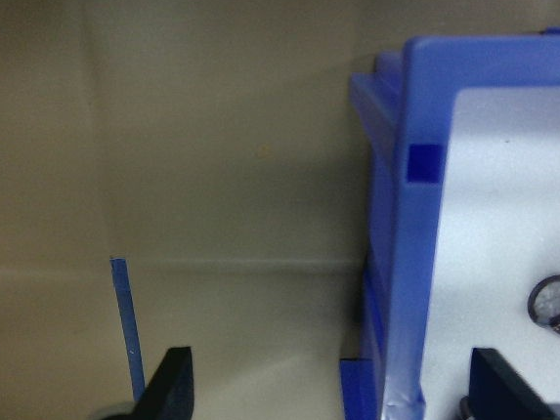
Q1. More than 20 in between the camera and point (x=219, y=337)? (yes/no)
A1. no

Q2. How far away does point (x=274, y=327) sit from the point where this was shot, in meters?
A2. Roughly 0.302 m.

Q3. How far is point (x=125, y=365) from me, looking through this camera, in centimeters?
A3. Around 32.0 cm.

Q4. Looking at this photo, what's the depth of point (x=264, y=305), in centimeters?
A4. It's about 29.5 cm away.

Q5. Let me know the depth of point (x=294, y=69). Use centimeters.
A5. Somewhere near 23.9 cm.

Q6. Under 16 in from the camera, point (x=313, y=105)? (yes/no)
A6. yes

